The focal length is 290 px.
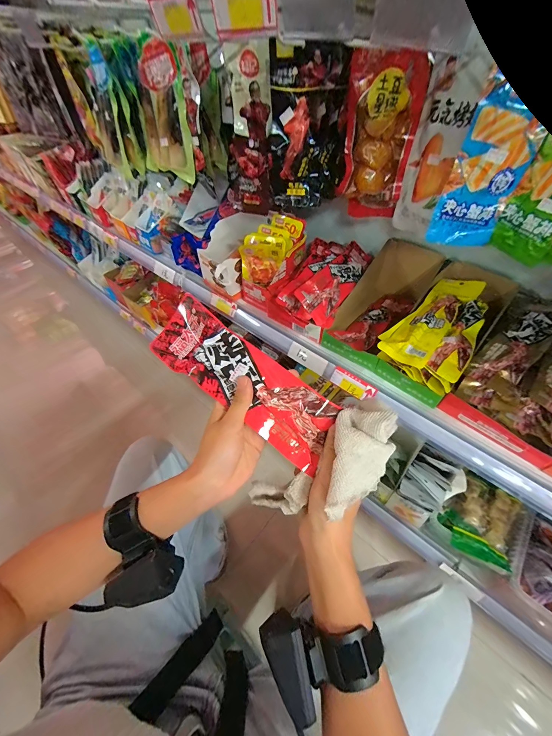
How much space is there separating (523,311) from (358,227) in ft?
1.296

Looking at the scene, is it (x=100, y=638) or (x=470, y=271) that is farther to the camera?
(x=470, y=271)

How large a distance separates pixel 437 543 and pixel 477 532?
11.6cm

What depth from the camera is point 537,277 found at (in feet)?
1.730

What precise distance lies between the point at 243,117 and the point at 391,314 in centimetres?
45.8

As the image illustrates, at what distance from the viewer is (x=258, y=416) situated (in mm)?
293

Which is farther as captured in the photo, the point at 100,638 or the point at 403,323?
the point at 403,323

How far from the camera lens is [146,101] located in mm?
567

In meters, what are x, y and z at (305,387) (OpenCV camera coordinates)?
(0.029, 0.020, 0.289)

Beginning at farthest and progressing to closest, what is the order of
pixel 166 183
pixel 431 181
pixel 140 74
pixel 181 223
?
1. pixel 166 183
2. pixel 181 223
3. pixel 140 74
4. pixel 431 181

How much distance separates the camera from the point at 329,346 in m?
0.576

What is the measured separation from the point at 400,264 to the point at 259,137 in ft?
1.236

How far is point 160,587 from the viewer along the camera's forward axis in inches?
9.46

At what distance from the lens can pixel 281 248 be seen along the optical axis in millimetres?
609

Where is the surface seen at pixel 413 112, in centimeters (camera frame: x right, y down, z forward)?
(19.9, -37.1, 41.9)

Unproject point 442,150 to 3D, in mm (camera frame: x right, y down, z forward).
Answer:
(237, -311, 413)

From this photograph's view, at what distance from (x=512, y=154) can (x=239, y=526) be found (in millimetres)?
984

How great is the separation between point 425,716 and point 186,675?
291mm

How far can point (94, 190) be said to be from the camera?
3.043ft

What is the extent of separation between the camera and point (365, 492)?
0.242m

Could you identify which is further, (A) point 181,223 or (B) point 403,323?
(A) point 181,223

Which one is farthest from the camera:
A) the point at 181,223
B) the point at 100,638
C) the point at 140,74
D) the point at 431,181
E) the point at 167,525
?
the point at 181,223

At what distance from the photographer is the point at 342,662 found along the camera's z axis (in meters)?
0.222
